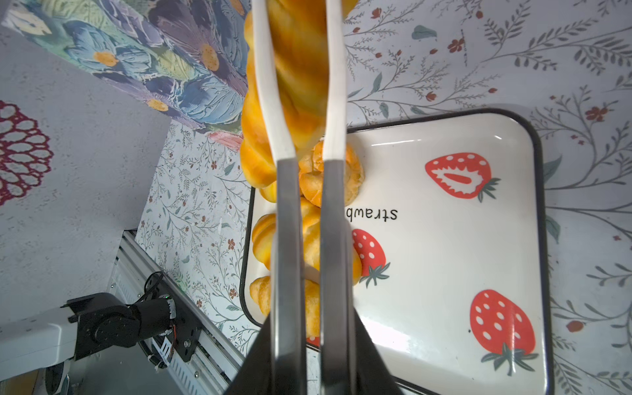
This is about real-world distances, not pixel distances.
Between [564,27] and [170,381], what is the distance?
743 mm

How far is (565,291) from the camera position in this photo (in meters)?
0.187

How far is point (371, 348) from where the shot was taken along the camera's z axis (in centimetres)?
7.0

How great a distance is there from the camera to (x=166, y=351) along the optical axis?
44.5cm

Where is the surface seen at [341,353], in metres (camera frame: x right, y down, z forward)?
(0.008, 0.042, 0.061)

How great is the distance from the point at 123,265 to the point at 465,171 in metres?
0.783

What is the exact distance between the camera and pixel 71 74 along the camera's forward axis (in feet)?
1.556

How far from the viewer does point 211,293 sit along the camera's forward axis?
1.328 feet

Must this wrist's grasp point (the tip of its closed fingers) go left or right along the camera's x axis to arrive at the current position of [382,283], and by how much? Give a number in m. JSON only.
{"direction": "right", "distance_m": 0.081}

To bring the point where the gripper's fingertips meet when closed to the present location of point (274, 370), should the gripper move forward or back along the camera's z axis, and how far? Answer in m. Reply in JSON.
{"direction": "back", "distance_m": 0.034}

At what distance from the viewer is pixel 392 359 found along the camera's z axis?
240 mm

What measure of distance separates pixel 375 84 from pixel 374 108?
0.033m

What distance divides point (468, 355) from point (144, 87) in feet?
1.393

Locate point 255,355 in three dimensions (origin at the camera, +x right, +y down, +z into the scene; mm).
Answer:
(-17, 46, 66)

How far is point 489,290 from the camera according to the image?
0.208 metres

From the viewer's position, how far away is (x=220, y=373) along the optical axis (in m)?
0.365

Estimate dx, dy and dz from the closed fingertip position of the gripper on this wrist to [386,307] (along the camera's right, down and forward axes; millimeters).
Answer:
(84, 72, 158)

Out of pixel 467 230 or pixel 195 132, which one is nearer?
pixel 467 230

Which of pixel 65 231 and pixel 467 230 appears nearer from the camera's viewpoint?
pixel 467 230

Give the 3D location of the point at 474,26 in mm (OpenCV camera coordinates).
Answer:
(185, -179, 253)

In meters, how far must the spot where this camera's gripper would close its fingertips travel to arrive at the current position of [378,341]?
0.204

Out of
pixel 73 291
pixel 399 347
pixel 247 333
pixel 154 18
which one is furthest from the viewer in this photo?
pixel 73 291

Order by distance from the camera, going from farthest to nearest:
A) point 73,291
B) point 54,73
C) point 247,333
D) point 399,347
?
point 73,291 → point 54,73 → point 247,333 → point 399,347

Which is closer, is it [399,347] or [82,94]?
[399,347]

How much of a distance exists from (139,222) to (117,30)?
1.992 ft

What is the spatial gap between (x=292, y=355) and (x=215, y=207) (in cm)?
42.1

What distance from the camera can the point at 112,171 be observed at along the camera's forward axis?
570 mm
